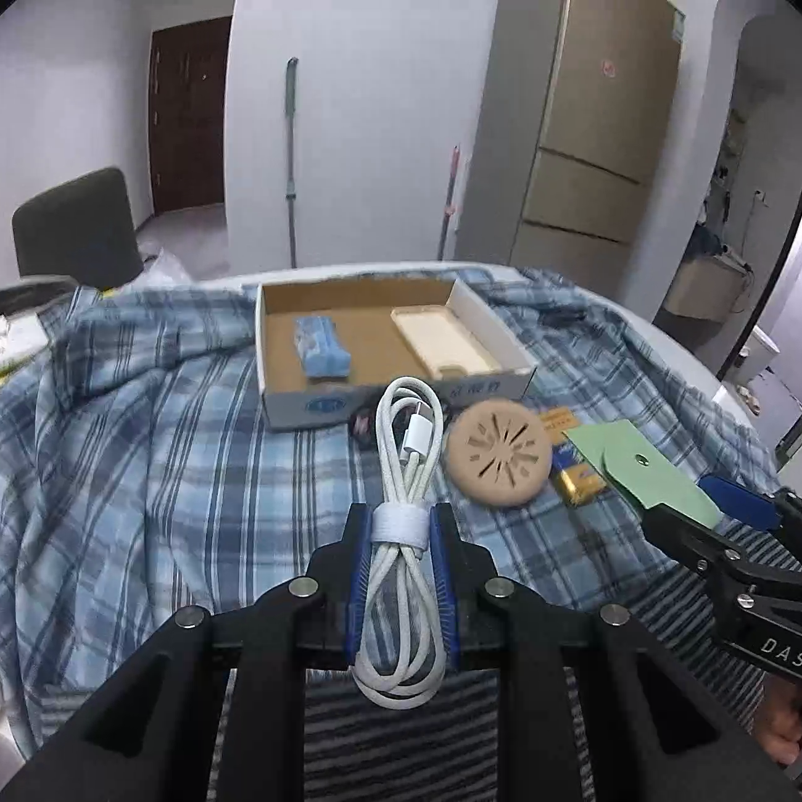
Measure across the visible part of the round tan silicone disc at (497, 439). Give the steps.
Real span ≈ 8.0 cm
Edge pixels: (497, 399), (497, 506)
Span in the image = 506 − 399 = 107 px
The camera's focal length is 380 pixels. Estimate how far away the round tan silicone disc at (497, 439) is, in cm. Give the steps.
Distance = focal length × real span / span in the image = 380 × 8.0 / 107 = 28.4 cm
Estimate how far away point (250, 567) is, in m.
0.212
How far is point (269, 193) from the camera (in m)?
1.165
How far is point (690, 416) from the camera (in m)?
0.343
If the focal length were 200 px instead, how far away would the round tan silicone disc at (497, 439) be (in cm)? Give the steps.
Distance = focal length × real span / span in the image = 200 × 8.0 / 107 = 15.0 cm
